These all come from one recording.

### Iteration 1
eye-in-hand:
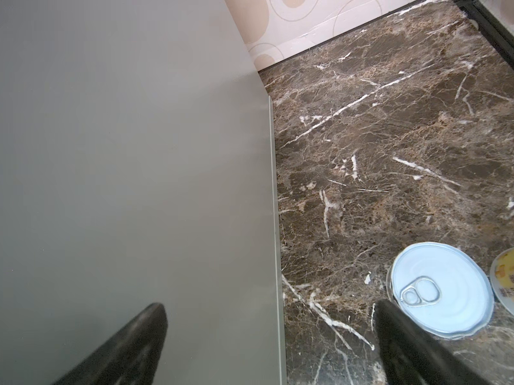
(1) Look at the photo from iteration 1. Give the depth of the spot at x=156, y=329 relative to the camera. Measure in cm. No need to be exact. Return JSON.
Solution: {"value_cm": 9}

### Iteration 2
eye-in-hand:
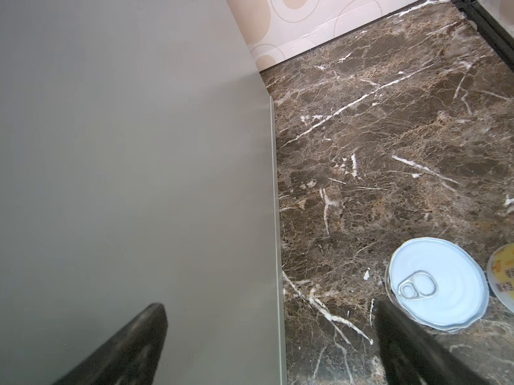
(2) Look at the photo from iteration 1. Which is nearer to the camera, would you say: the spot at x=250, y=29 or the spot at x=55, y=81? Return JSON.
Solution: {"value": "spot at x=55, y=81"}
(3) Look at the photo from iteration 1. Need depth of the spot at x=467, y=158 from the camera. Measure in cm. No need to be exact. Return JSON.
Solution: {"value_cm": 26}
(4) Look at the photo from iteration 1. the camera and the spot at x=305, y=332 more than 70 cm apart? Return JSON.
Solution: {"value": false}
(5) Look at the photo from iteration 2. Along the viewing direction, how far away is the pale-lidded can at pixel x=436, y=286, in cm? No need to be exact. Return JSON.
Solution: {"value_cm": 19}
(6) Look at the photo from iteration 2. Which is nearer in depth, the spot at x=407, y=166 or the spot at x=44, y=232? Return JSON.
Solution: {"value": "spot at x=44, y=232"}
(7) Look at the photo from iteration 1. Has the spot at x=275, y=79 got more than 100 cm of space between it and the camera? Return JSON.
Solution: {"value": false}
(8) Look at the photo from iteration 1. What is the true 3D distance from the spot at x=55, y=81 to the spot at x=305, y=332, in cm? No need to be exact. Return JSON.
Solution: {"value_cm": 31}
